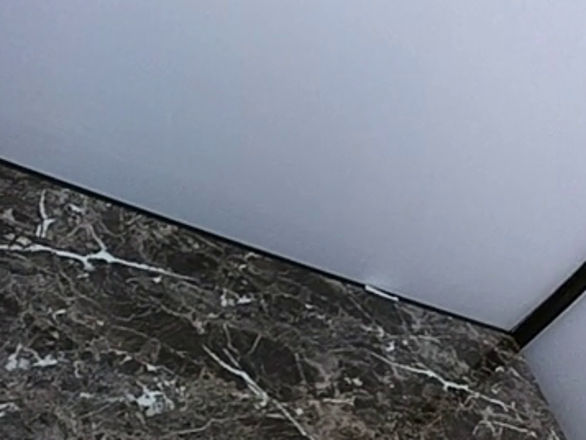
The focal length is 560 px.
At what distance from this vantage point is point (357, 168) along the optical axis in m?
0.69

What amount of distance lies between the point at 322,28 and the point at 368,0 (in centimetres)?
5.7

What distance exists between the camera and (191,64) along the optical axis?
55.6cm

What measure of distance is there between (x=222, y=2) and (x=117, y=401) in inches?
14.96

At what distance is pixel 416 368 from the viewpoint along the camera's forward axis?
70.8 cm

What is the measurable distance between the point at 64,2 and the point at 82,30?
34 mm

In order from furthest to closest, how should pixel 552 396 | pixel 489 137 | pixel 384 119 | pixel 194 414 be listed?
pixel 552 396
pixel 489 137
pixel 384 119
pixel 194 414

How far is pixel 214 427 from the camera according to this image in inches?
18.07

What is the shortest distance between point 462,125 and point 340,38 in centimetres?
20.9

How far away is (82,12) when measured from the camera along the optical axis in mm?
492

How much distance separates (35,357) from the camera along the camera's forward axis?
40.5 cm

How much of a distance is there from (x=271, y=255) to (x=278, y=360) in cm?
20.2

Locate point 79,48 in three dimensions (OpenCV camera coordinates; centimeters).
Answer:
(-21.1, -17.1, 51.6)

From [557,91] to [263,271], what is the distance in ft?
1.48

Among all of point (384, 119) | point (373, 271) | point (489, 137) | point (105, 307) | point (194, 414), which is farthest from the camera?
point (373, 271)

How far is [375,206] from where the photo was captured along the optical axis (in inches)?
29.11

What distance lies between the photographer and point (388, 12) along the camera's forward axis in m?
0.56

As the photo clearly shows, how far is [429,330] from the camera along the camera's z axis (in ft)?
2.63

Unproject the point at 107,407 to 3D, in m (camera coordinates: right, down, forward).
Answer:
(-0.145, 0.149, 0.412)

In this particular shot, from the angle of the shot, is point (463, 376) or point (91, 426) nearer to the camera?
point (91, 426)

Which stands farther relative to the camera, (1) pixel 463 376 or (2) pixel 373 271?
(2) pixel 373 271

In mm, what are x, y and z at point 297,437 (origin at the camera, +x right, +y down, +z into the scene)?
(7, 205, 507)

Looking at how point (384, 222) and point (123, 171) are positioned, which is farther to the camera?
point (384, 222)
